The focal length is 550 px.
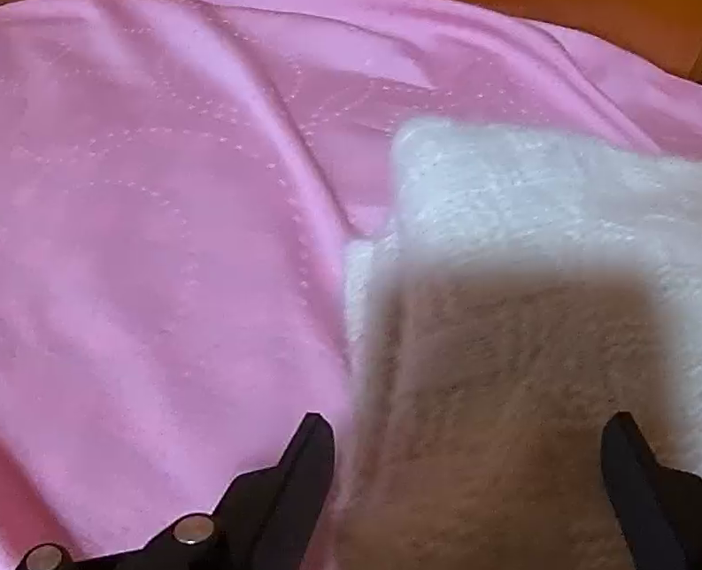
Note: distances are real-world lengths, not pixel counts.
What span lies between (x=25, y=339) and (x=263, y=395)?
0.342ft

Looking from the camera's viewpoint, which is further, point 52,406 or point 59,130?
point 59,130

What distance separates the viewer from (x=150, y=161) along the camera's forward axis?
25.3cm

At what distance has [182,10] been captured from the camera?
34.0 centimetres

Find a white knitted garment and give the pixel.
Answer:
[641,265]

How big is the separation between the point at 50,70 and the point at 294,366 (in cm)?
27.3

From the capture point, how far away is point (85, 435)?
0.171 m

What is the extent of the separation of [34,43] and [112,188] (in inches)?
7.57

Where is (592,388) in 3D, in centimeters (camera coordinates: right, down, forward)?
(6.0, 2.6, 12.6)

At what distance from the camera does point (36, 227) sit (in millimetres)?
226

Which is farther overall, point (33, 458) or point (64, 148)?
point (64, 148)

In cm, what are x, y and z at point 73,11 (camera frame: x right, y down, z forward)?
(-22.8, -20.8, 35.0)

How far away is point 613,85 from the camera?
1.093ft

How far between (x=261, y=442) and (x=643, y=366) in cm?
12.0

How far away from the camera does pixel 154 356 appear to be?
19.1 centimetres

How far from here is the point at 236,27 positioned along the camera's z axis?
1.085ft

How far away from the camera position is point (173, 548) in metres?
0.076

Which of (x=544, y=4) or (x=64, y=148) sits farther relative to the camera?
(x=544, y=4)
